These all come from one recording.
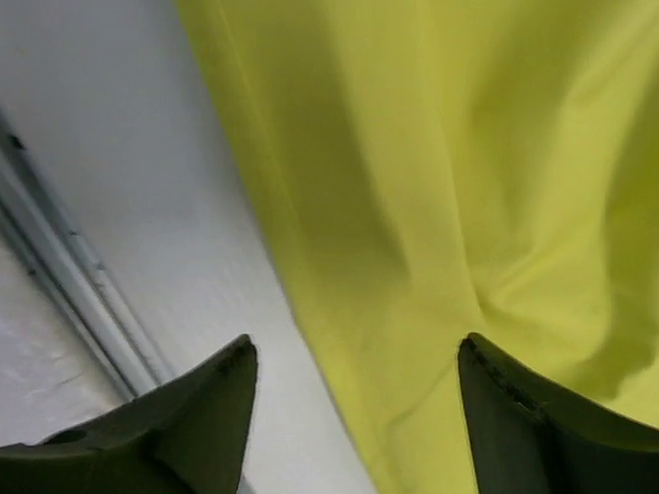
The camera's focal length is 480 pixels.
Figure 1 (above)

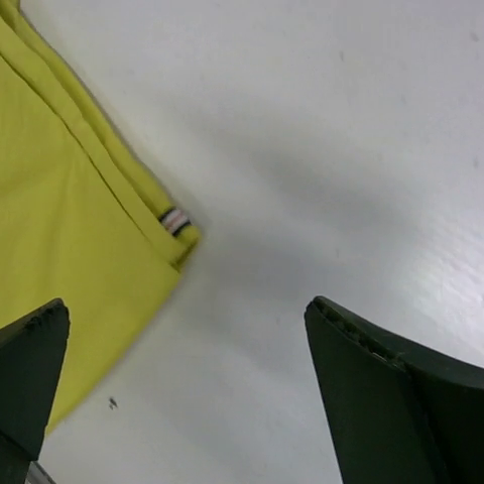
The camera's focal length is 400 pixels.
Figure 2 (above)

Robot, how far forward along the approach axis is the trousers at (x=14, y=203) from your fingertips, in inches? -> 7.3 in ahead.
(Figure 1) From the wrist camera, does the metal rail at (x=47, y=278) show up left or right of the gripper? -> Left, no doubt.
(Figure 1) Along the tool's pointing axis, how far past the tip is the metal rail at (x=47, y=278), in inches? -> 1.2 in ahead.
